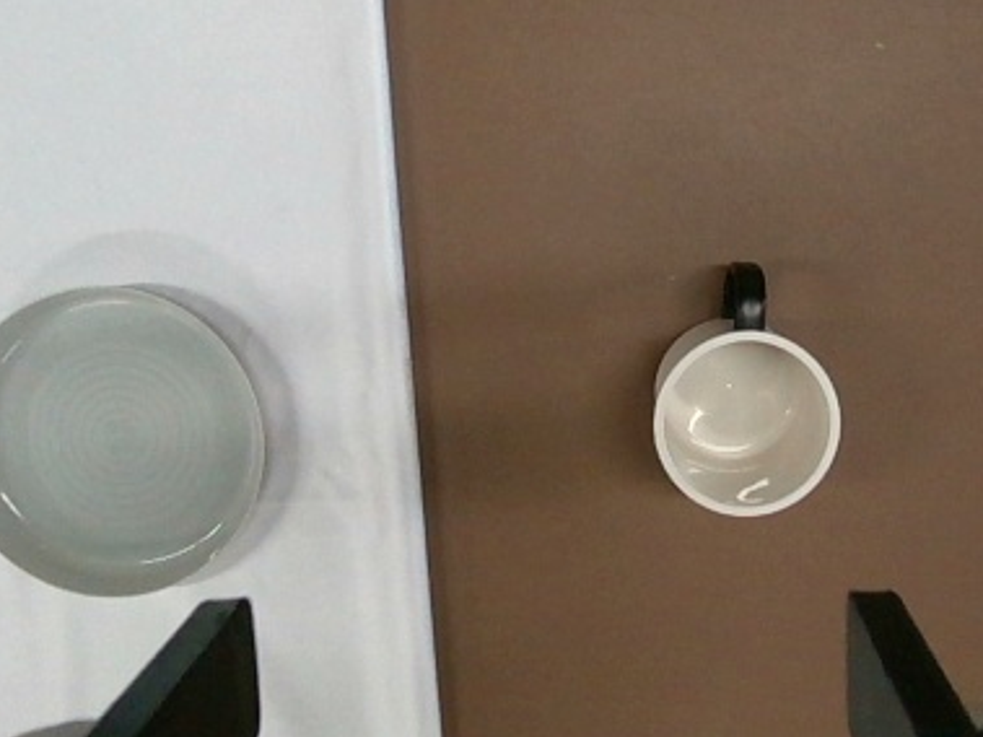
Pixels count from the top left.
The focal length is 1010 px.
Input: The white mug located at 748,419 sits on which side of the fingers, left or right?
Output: right
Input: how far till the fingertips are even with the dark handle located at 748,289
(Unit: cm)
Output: 38.0 cm
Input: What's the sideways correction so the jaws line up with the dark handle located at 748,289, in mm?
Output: 84 mm right
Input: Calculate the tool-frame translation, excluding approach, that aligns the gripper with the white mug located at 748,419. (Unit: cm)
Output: 9.0 cm right, then 8.8 cm down
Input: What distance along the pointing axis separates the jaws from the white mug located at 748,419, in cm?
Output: 41.3 cm
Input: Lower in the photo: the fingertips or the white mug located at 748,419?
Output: the fingertips
